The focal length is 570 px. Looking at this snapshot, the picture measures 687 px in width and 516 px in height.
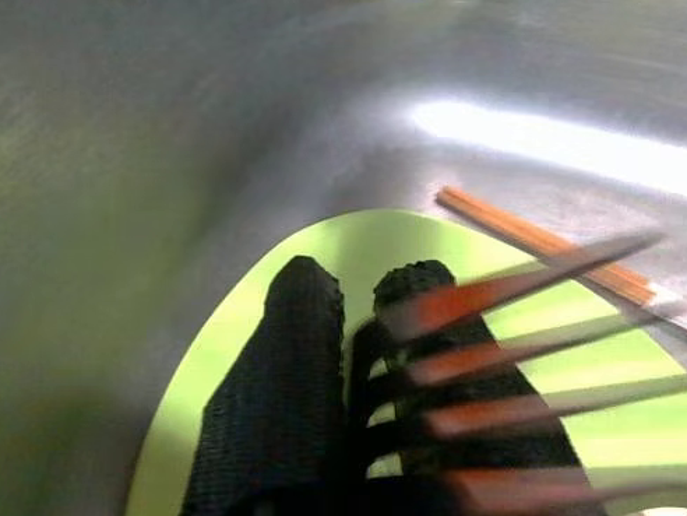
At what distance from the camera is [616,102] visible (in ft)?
0.840

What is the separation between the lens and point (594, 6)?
233mm

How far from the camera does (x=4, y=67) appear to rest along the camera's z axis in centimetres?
14.1

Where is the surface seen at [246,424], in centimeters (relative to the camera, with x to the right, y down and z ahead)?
(-1.1, 1.9, 6.3)

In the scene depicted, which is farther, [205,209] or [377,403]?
[205,209]

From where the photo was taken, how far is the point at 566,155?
273mm

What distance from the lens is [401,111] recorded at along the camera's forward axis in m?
0.272

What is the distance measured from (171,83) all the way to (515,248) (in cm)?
16.8

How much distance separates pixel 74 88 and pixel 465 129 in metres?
0.185

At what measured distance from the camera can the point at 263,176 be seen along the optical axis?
249mm

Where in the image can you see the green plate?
[200,375]

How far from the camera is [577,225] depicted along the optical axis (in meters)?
0.266

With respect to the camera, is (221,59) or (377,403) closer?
(377,403)

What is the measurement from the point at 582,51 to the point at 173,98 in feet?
0.580

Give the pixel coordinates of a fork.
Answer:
(493,410)

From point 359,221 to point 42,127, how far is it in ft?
0.477

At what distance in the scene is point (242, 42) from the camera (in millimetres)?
214

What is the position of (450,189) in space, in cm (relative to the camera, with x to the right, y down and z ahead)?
(5.4, -3.5, 28.4)

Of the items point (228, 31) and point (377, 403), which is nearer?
point (377, 403)
